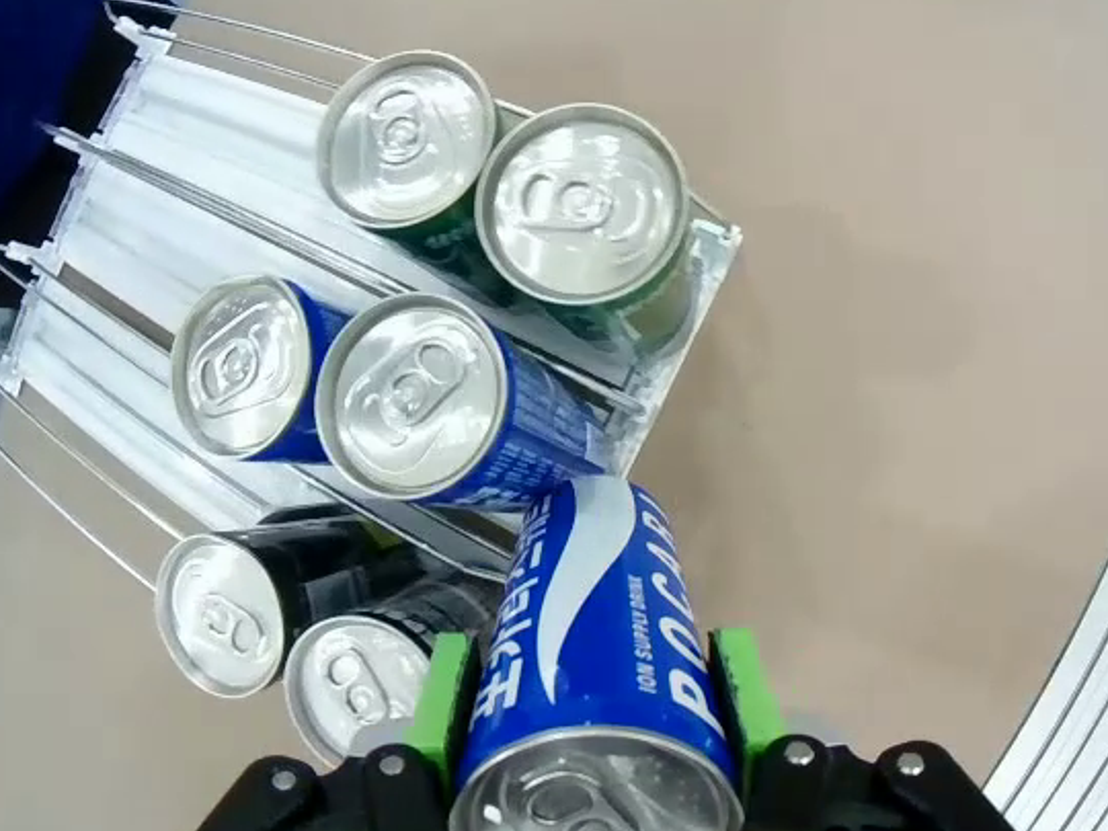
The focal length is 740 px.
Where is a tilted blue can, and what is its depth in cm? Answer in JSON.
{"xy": [596, 639], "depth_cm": 12.6}
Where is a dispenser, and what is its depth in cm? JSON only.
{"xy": [124, 132], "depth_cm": 34.9}
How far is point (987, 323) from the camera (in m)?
0.29
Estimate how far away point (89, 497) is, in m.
0.35
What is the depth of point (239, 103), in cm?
33.8
